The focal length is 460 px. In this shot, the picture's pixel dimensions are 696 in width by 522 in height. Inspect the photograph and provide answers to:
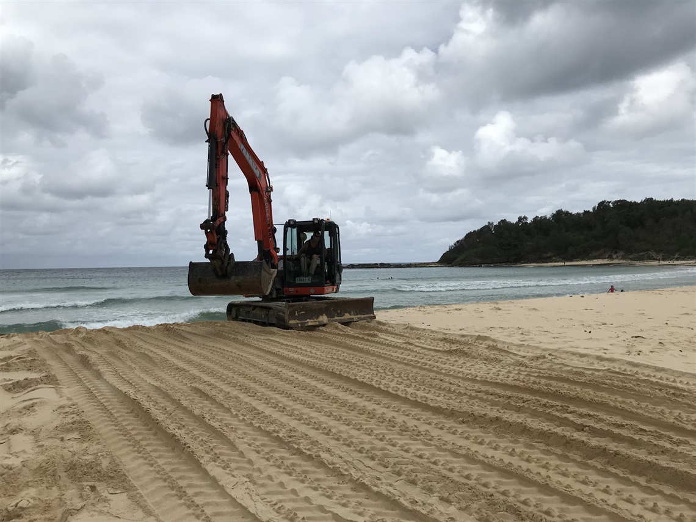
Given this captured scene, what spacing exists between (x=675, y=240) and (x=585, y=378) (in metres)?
85.0

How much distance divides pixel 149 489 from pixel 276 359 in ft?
12.3

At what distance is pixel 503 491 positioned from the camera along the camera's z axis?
291 cm

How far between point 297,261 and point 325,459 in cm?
793

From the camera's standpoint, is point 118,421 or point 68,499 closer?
point 68,499

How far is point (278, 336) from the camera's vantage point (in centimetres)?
879

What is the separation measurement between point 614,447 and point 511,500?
1213mm

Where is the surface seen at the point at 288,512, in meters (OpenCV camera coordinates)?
(-0.35, 1.50, 2.72)

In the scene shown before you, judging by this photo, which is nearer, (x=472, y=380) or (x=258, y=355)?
(x=472, y=380)

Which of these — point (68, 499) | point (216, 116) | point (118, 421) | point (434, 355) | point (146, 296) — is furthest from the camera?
point (146, 296)

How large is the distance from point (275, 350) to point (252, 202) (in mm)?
4317

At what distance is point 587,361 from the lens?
20.6 ft

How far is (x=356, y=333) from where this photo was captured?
29.1 ft

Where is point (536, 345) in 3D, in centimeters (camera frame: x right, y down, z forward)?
(308, 138, 747)

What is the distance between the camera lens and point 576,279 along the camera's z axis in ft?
121

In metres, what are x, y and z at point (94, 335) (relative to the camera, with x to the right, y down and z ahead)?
(-5.20, 1.53, 9.38)

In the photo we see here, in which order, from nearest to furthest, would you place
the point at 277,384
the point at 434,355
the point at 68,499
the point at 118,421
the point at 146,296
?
1. the point at 68,499
2. the point at 118,421
3. the point at 277,384
4. the point at 434,355
5. the point at 146,296

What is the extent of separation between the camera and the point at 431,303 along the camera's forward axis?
20.2 m

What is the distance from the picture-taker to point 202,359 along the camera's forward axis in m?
6.96

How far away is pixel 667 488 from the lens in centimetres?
295

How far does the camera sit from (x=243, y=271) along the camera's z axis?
8.51 m

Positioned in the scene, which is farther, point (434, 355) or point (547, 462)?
point (434, 355)

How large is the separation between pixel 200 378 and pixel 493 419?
3543 millimetres
